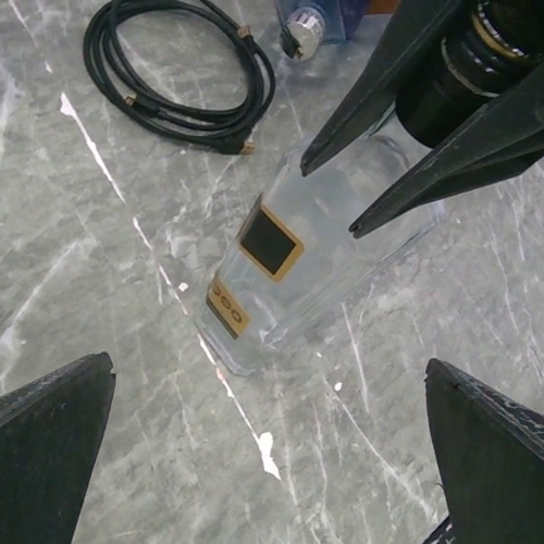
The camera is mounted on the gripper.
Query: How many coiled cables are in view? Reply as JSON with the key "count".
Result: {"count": 1}
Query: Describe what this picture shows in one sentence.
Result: Dark gripper fingers reach over a clear bottle with black and gold labels lying on a grey marble-patterned surface, near a coiled black cable.
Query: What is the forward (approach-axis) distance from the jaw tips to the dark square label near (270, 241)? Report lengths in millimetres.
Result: 113
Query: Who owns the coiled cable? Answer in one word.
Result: Unknown
